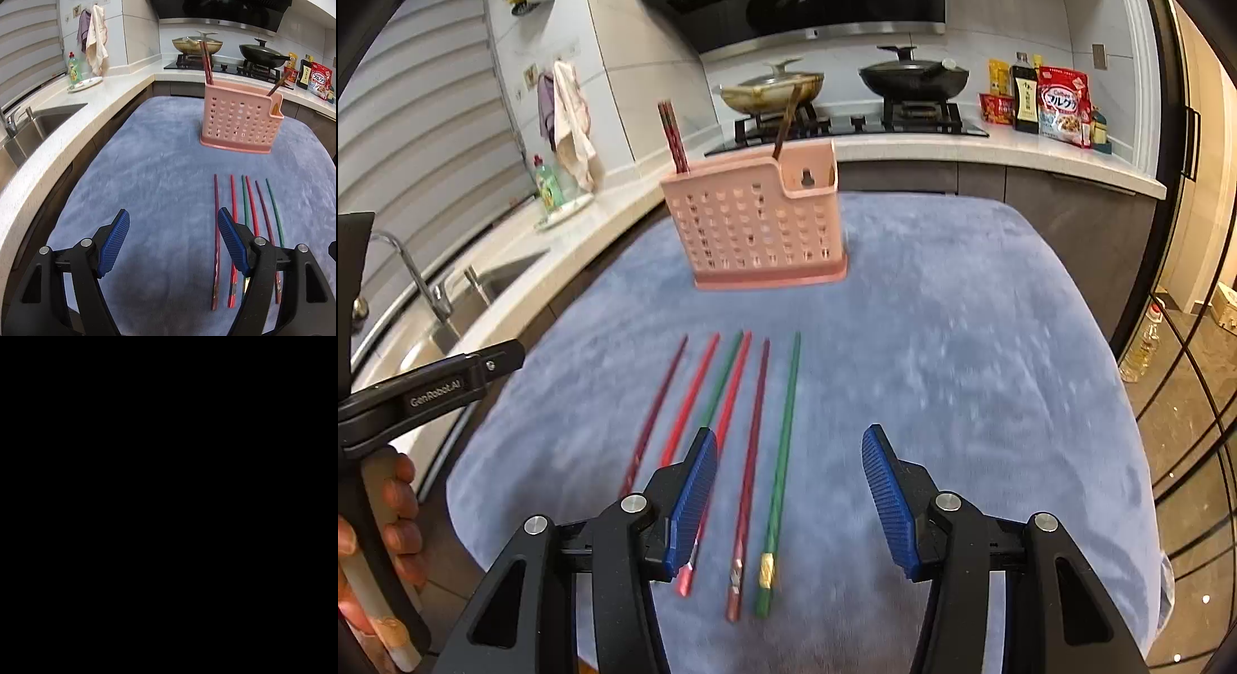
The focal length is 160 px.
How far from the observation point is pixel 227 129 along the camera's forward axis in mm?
322

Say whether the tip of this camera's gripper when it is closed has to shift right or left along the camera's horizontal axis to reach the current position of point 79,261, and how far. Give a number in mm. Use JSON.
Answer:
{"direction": "left", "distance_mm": 47}

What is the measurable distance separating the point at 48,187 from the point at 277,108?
1.782 ft

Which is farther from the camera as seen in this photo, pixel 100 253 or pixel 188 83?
pixel 188 83

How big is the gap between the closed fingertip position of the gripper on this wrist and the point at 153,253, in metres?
0.121

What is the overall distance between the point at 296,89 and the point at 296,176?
2.638ft

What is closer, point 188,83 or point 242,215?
point 242,215

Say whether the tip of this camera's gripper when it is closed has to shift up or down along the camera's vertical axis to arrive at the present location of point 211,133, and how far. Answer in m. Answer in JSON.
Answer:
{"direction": "up", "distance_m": 0.113}

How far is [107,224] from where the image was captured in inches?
9.44

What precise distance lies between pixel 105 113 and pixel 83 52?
24.03 inches

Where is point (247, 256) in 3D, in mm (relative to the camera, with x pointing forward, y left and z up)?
(64, -40, -45)

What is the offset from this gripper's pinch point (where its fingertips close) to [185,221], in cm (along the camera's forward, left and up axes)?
(11.2, -2.5, -5.0)

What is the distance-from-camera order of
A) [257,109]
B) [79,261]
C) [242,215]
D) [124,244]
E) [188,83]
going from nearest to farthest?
1. [79,261]
2. [124,244]
3. [242,215]
4. [257,109]
5. [188,83]

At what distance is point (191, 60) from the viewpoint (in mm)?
840

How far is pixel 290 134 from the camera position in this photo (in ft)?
1.335

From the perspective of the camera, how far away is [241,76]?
0.672 m

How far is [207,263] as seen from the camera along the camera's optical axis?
0.634 ft

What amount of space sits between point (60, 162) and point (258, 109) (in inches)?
16.95

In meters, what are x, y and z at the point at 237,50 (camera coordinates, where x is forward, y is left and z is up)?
(0.905, -0.536, 0.931)

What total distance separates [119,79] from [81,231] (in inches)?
27.72

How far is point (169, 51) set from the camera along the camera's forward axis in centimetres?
106.7

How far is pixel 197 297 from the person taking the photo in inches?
6.26

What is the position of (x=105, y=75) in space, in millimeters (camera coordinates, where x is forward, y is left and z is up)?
(751, 361, 525)

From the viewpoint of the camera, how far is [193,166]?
0.322 meters

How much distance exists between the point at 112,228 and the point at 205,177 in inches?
9.29

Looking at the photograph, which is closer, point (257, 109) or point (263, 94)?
point (257, 109)

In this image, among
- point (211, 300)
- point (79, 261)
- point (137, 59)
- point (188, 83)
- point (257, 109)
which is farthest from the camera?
point (137, 59)
